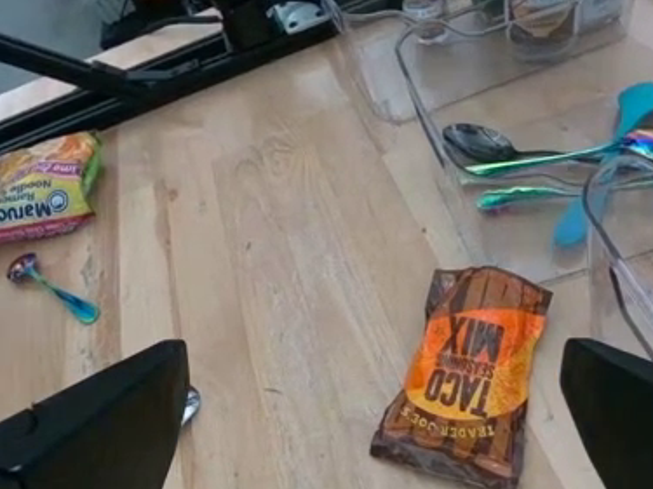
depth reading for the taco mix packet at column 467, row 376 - 303 millimetres
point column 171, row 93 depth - 608 millimetres
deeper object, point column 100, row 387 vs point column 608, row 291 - point column 608, row 291
